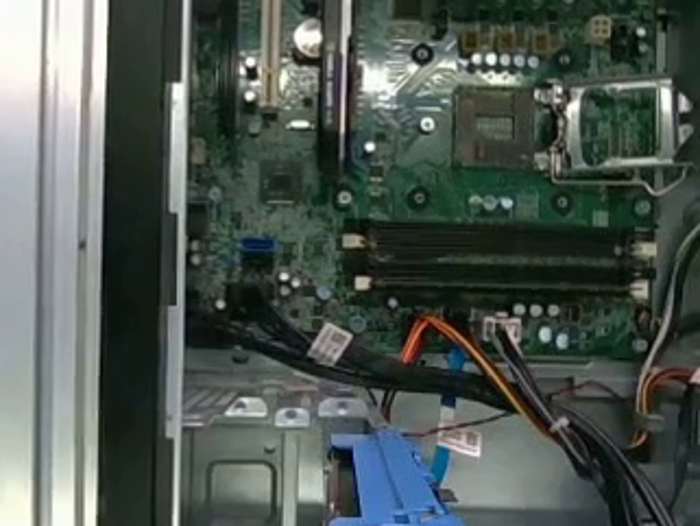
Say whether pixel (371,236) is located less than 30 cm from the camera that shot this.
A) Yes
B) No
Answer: B)
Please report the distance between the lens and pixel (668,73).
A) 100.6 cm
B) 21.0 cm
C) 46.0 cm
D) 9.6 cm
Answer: C)
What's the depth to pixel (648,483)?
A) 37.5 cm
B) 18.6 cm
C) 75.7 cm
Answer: A)
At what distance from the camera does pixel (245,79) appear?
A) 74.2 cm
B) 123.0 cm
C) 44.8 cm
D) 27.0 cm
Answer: C)
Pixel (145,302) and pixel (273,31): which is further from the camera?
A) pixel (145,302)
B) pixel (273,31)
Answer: B)
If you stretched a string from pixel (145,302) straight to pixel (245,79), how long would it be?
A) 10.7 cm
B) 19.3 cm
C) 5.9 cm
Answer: B)
